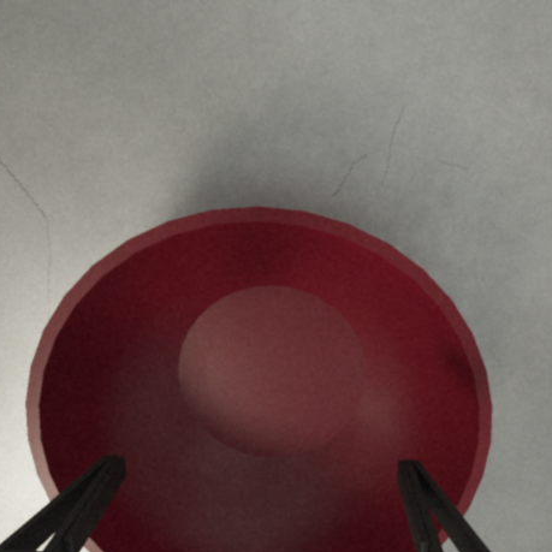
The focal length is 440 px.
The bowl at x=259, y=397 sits 4.4 cm from the gripper's fingertips.
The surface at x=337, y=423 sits 5.0 cm from the gripper's fingertips.
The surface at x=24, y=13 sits 12.9 cm from the gripper's fingertips.
